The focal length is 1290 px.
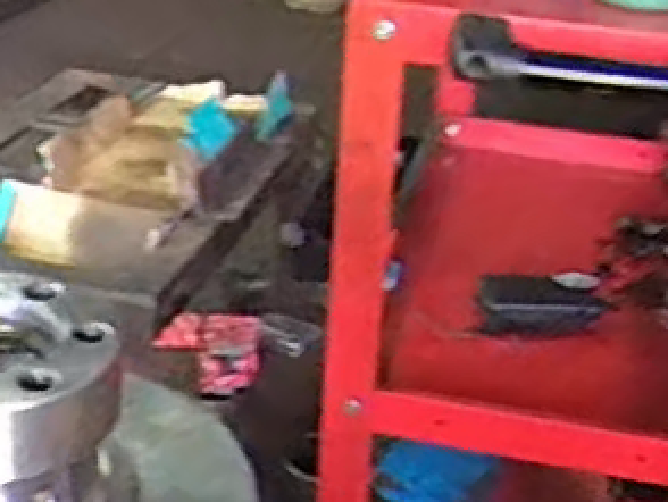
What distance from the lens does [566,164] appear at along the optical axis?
156.5cm

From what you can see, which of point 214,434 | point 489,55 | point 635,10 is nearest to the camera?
point 214,434

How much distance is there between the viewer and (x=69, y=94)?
1.840m

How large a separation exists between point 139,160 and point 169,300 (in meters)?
0.260

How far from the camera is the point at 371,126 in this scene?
922 millimetres

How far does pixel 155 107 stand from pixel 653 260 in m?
0.717

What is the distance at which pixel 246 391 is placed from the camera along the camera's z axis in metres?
1.663

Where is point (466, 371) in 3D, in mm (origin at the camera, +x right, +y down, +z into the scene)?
(125, 113, 1211)

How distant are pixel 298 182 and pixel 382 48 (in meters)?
0.856

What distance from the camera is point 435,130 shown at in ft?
5.186

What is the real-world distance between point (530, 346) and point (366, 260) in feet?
0.924

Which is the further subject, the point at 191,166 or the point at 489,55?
the point at 191,166

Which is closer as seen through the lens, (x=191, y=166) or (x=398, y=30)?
(x=398, y=30)

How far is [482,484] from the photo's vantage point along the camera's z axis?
1239 millimetres

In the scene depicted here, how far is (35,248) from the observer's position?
57.92 inches

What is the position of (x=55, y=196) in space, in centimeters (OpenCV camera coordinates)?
(-31.5, -6.1, 145.5)

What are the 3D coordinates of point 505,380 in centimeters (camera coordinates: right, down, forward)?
(16.3, 12.4, 122.7)

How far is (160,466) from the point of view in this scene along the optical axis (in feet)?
1.419

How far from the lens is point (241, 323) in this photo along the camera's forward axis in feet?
5.985

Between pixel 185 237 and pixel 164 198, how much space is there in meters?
0.083

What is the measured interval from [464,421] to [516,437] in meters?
0.044

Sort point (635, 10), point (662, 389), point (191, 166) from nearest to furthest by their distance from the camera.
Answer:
point (635, 10), point (662, 389), point (191, 166)

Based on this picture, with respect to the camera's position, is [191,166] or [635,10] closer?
[635,10]
